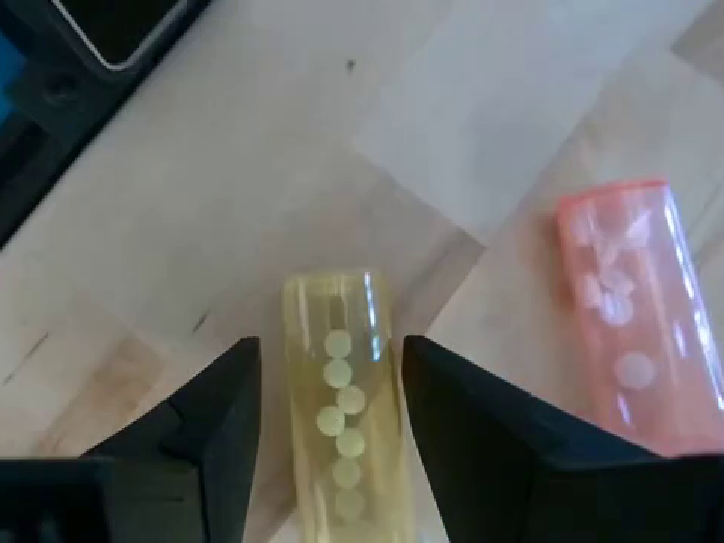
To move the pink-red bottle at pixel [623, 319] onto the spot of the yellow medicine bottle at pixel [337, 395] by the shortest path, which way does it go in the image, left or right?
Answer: Left
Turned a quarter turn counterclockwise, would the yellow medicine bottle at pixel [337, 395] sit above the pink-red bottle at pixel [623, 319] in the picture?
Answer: No
